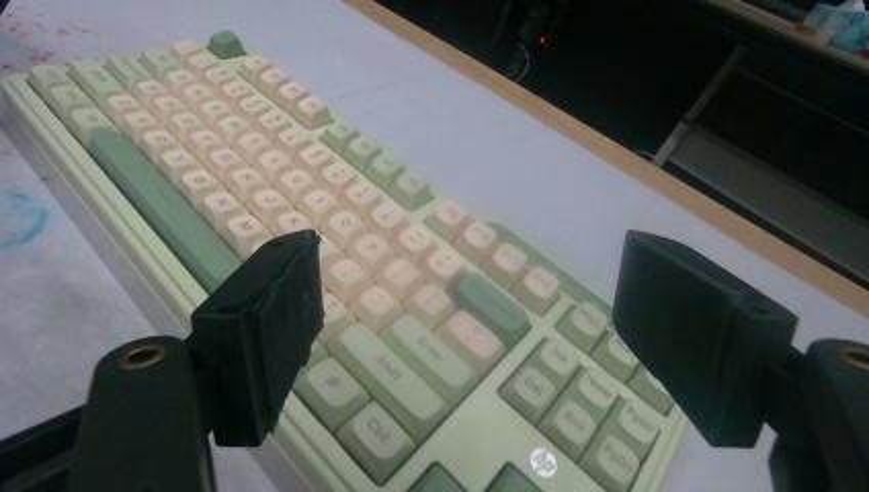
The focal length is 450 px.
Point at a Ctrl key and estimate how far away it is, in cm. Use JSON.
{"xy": [376, 439], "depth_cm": 14.8}
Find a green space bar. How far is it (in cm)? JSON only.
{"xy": [185, 230], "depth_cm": 18.9}
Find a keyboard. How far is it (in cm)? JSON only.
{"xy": [474, 386], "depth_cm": 17.6}
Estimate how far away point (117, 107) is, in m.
0.231
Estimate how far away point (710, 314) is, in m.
0.074
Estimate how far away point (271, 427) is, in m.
0.072
